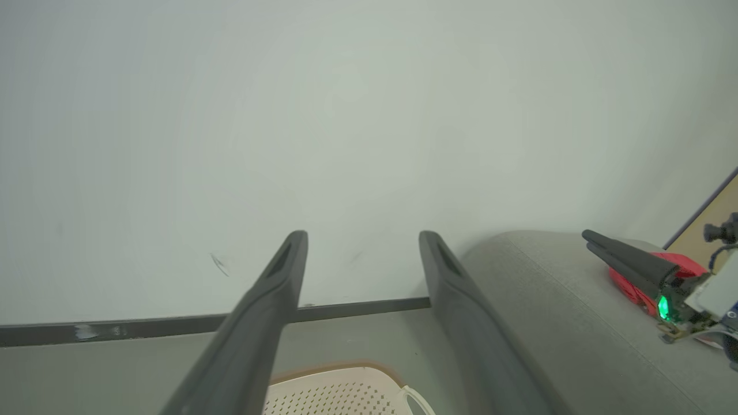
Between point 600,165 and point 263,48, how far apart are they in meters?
0.886

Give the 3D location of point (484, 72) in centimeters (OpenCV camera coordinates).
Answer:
(19.5, -21.3, 46.3)

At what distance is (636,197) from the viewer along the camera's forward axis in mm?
991

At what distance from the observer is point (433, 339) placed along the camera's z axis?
0.737 m

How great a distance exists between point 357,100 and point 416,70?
0.100m

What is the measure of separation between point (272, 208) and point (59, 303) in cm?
35.5

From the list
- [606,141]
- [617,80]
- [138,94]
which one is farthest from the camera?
[606,141]

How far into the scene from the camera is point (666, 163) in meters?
0.940

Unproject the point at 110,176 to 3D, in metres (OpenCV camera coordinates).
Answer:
(-0.324, -0.031, 0.345)

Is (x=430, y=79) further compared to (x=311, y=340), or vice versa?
(x=311, y=340)

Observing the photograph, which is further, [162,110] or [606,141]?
[606,141]

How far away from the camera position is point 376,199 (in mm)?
532

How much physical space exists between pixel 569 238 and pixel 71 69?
2.981 feet

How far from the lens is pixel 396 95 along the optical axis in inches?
16.92

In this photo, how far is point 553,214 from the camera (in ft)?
2.658

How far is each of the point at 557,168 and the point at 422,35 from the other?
0.517m

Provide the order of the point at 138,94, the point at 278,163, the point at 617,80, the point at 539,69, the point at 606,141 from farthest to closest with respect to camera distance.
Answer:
the point at 606,141
the point at 617,80
the point at 539,69
the point at 278,163
the point at 138,94

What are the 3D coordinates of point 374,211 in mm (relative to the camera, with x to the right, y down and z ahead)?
(15, 20, 546)

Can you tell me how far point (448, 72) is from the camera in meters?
0.438

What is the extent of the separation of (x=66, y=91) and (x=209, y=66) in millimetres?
149

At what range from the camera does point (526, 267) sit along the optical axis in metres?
0.563

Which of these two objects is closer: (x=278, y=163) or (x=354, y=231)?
(x=278, y=163)

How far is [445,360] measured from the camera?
68.7 cm
